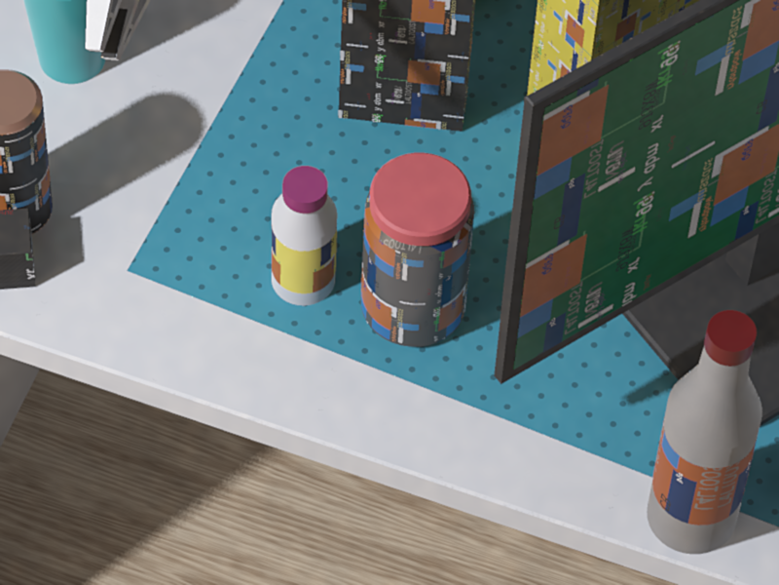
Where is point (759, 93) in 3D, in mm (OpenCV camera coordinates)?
(229, -124, 2129)

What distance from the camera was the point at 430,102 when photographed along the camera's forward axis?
2421mm

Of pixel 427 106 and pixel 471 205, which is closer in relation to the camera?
pixel 471 205

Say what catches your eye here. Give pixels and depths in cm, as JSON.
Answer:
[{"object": "jar", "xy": [417, 250], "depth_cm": 224.5}]

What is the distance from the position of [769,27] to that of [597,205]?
152 mm

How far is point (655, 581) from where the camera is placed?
3.19m

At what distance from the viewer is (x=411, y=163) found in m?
2.26

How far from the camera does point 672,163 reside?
212.9cm

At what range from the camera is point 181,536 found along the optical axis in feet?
10.48

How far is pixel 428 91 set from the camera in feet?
7.91

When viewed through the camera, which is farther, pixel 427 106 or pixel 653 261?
pixel 427 106

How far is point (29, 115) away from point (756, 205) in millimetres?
484

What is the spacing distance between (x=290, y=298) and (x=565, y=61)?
248mm

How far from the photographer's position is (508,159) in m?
2.44

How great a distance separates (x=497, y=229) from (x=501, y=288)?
1.91 inches

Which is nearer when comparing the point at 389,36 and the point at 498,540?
the point at 389,36

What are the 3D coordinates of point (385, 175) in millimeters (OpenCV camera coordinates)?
(-3, -77, 2255)

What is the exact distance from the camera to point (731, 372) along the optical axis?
6.903 ft
